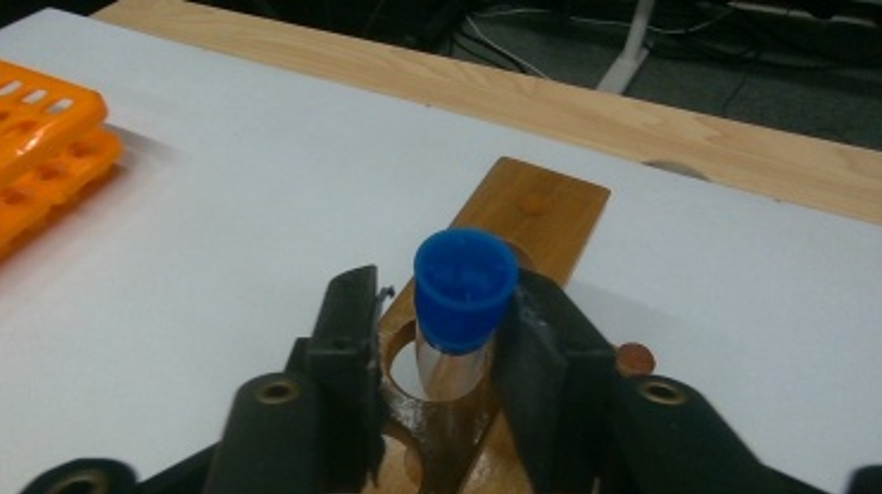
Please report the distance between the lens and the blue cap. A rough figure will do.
3 inches
